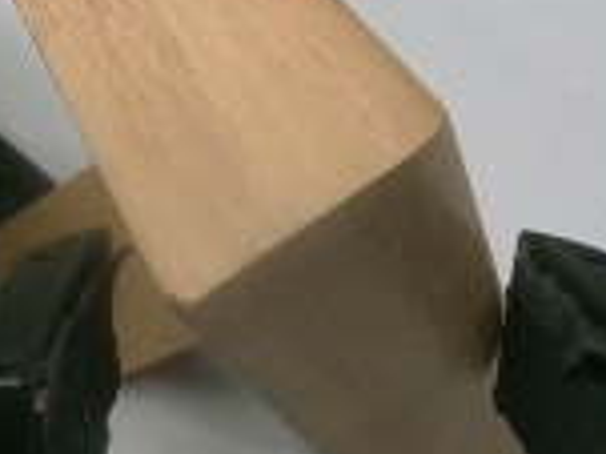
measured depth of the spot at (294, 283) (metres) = 0.077
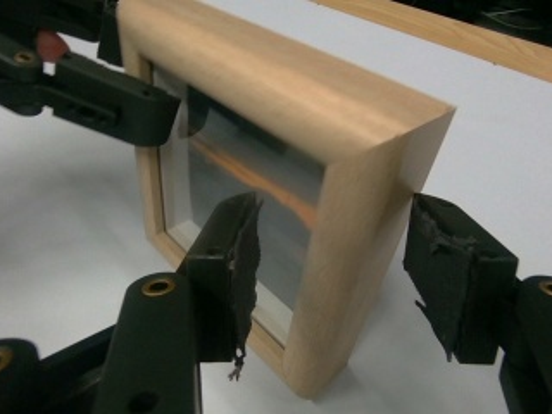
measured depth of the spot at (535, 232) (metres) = 0.193
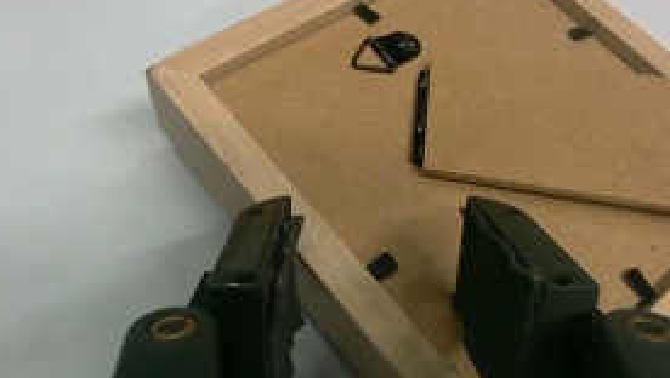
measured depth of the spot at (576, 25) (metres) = 0.179
